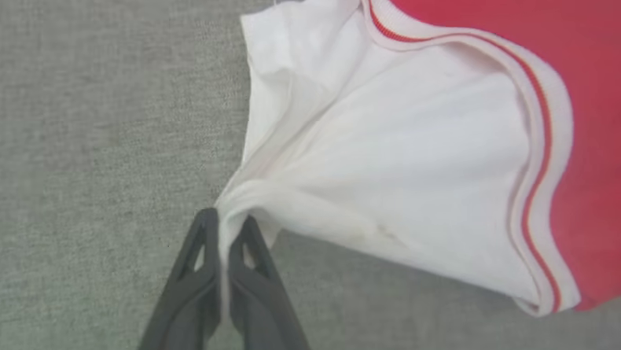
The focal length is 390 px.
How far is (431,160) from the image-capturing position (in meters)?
0.131

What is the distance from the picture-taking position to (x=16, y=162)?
127mm

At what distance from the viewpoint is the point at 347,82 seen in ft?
0.457

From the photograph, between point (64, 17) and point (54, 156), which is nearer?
point (54, 156)

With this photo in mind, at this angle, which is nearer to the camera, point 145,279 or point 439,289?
point 145,279

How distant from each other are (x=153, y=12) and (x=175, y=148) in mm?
66

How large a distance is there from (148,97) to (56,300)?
82mm

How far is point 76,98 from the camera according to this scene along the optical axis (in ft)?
0.458

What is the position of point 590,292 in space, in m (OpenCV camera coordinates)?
(0.097, 0.041, 0.146)

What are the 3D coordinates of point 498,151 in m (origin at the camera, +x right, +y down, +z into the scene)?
(0.061, -0.008, 0.137)

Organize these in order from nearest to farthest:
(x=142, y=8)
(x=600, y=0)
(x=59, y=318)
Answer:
(x=59, y=318) < (x=142, y=8) < (x=600, y=0)

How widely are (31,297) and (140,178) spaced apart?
0.181ft

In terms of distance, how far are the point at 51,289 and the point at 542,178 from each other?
17.0 cm

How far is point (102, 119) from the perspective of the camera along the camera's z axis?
0.138 metres

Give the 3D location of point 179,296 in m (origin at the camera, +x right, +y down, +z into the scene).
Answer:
(-0.025, 0.023, 0.069)

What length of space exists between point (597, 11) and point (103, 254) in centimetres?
22.5

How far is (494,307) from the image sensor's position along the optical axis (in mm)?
146

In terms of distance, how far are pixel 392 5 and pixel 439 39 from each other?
0.082 ft

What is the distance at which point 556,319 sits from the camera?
0.492 ft

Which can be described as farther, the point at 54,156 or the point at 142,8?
the point at 142,8

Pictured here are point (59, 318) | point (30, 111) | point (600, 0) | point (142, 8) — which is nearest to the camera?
point (59, 318)

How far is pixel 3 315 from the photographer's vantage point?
11.1 cm

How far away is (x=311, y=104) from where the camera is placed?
0.426ft
